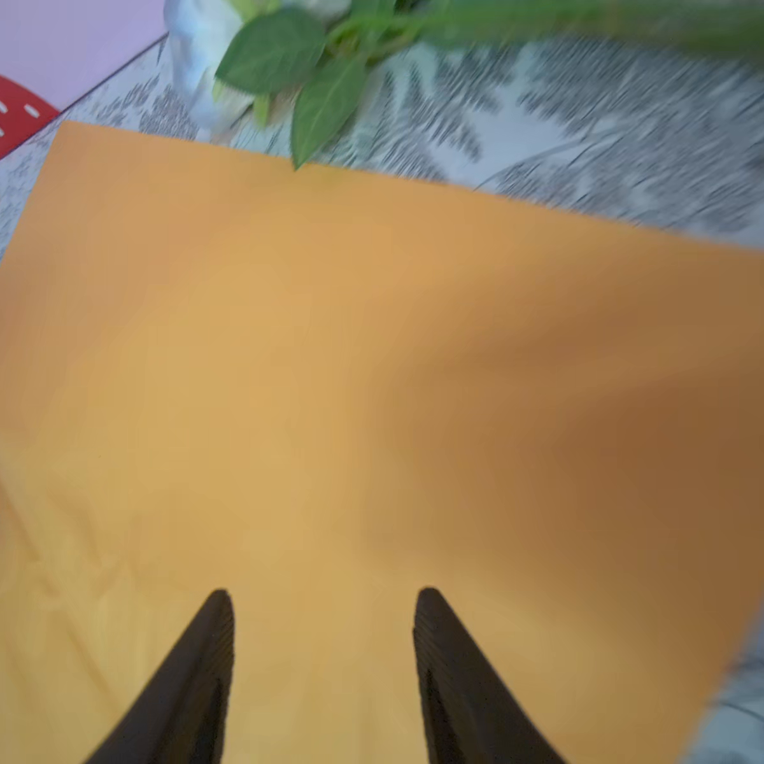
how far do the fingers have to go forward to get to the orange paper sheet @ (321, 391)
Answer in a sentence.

The forward distance from the fingertips along the approach axis to the orange paper sheet @ (321, 391) is 10.8cm.

